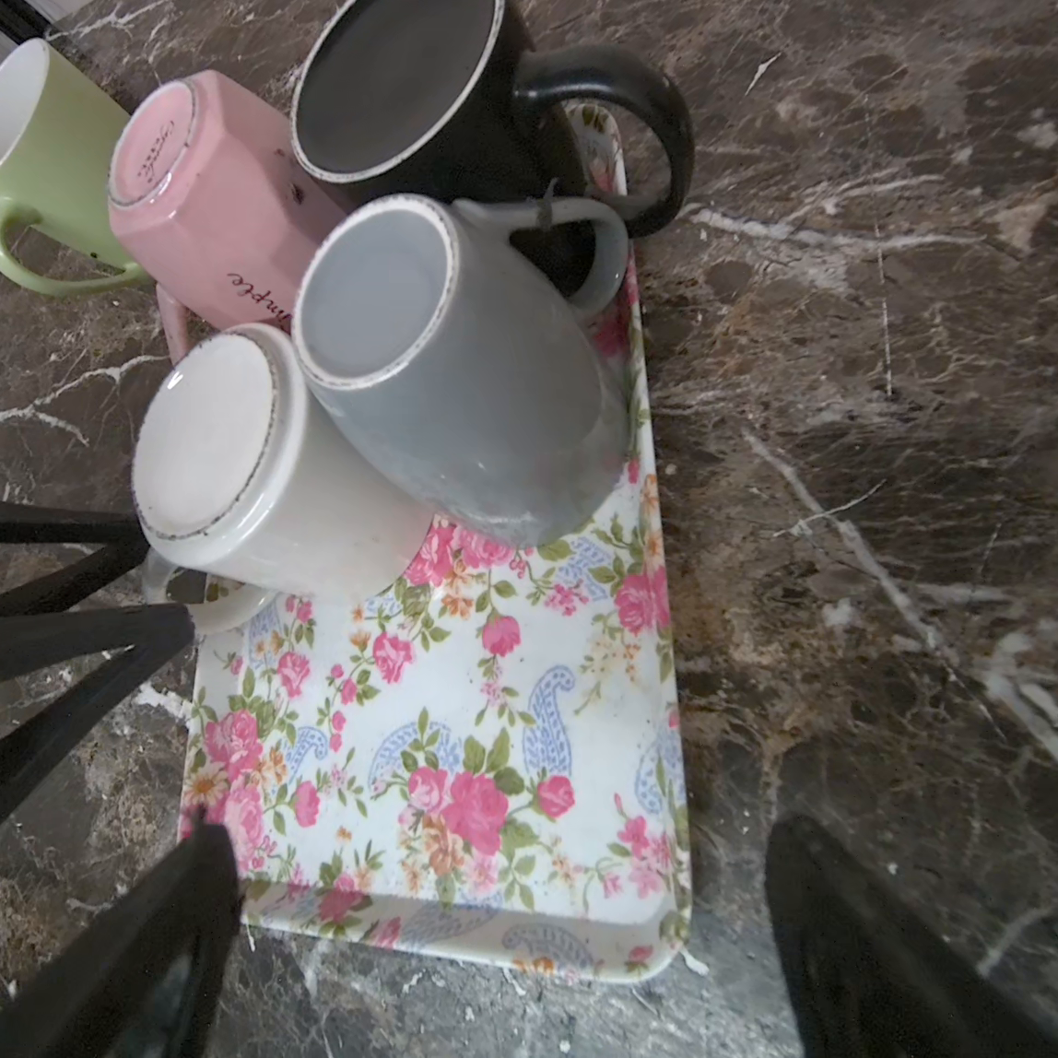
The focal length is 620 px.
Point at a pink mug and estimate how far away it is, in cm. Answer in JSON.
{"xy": [221, 215], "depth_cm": 20.5}
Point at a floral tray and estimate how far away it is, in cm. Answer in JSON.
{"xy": [436, 768], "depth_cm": 22.8}
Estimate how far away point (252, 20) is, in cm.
44.0
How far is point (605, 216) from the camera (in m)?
0.203
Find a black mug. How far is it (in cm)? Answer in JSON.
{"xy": [429, 99], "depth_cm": 17.6}
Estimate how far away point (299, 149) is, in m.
0.196
